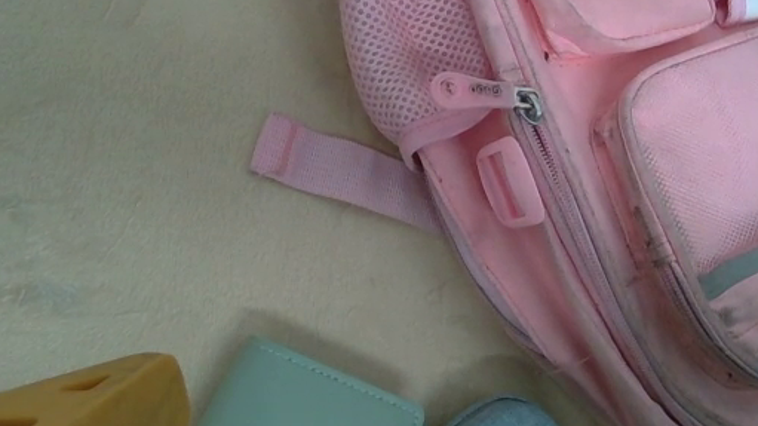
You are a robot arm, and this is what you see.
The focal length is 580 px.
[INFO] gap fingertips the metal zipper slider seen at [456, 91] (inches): 5
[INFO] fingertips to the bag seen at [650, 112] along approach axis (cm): 15
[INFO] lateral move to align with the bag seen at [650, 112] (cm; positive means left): -7
